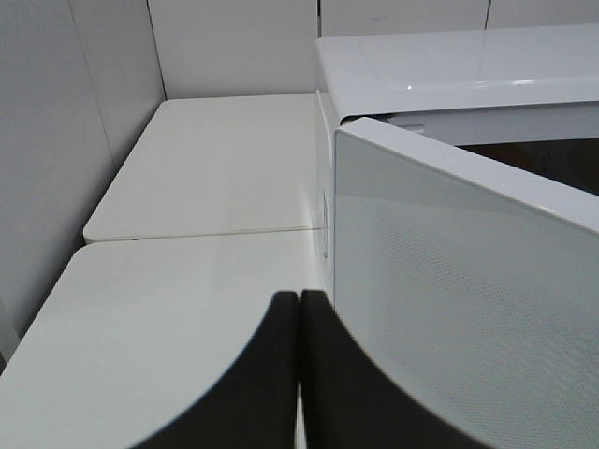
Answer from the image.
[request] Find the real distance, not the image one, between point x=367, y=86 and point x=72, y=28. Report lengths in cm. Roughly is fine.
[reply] 54 cm.
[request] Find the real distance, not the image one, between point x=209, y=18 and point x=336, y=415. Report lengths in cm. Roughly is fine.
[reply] 106 cm.
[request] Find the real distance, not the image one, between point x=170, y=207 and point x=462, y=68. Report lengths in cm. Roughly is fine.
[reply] 48 cm.
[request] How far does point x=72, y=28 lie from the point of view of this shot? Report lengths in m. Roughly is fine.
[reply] 0.69 m.
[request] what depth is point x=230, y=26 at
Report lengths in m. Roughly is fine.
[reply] 1.02 m.
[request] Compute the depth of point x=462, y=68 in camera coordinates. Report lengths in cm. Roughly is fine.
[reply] 38 cm.
